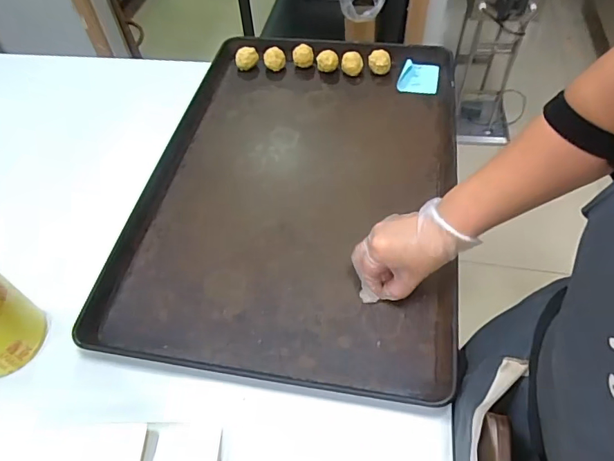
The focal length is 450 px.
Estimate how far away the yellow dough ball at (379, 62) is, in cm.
76.2
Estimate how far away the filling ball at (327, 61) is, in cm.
77.0
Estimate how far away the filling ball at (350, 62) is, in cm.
76.4
